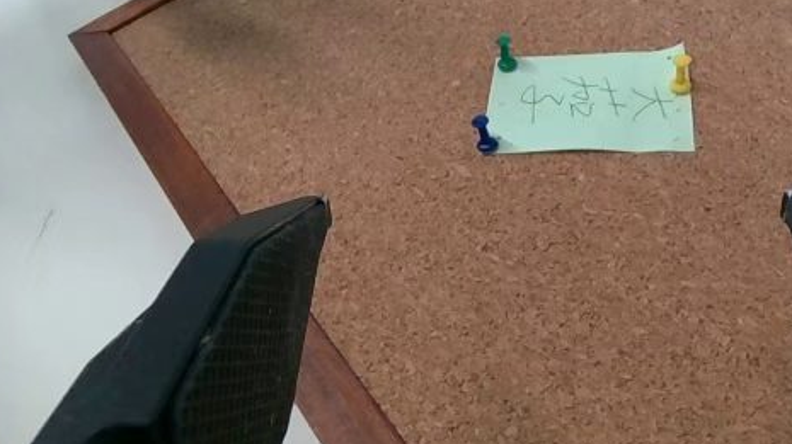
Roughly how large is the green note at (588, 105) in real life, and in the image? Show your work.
Real span: about 7.5 cm
Opposite edges: (486, 113), (689, 98)
Span in the image = sqrt((689 - 486)^2 + (113 - 98)^2) = 204 px
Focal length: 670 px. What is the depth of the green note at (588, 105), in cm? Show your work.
Depth = focal length * real span / span in the image = 670 * 7.5 / 204 = 24.6 cm
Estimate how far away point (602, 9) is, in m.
0.283
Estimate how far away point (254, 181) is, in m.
0.252
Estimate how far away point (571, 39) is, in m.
0.274
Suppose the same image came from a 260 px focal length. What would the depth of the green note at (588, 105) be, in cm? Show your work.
Depth = focal length * real span / span in the image = 260 * 7.5 / 204 = 9.6 cm
